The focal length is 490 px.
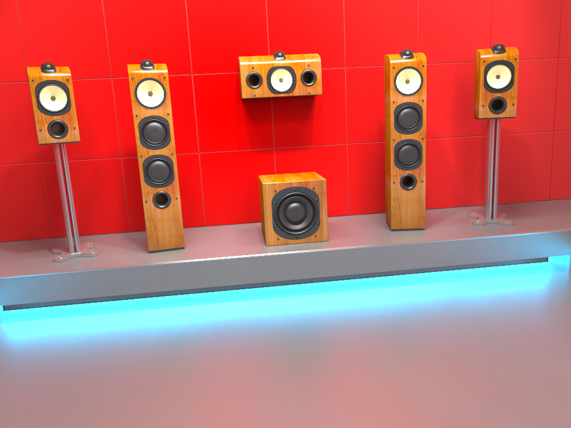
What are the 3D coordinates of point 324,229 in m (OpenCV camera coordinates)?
(0.22, 0.09, 2.83)

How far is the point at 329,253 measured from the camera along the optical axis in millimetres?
2674

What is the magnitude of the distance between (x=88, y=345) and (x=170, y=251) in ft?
2.37

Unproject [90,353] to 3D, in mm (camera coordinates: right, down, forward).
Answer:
(-863, 614, 2183)

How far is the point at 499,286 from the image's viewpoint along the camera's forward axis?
2.71 metres

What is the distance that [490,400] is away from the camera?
1.69 m

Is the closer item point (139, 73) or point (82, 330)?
point (82, 330)

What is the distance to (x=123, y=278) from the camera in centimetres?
257

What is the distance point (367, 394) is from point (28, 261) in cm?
203

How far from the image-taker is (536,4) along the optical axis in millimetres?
3321

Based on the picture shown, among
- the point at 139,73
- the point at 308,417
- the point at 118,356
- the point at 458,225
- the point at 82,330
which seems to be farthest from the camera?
the point at 458,225

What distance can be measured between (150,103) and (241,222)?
1.07 metres

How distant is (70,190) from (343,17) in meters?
1.99

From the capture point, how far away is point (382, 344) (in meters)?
2.12

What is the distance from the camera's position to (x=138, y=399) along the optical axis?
180 cm

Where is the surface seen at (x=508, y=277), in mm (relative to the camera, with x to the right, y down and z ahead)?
(1274, 364, 2821)

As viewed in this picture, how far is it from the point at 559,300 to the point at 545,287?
0.59 ft

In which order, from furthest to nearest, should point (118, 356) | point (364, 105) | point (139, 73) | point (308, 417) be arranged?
point (364, 105)
point (139, 73)
point (118, 356)
point (308, 417)

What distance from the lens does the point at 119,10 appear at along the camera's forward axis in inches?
119

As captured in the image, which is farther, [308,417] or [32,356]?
[32,356]

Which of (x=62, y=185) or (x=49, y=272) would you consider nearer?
(x=49, y=272)

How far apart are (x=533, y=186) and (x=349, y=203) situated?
1.37m

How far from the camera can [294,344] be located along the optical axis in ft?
7.09
